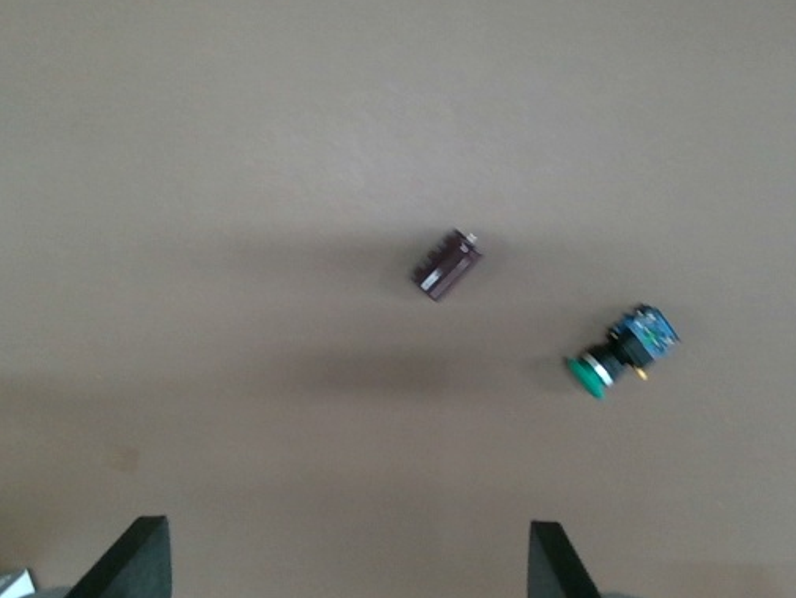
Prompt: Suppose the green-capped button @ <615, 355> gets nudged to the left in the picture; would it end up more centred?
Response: yes

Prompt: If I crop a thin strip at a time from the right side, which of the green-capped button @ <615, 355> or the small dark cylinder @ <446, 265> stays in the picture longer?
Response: the small dark cylinder

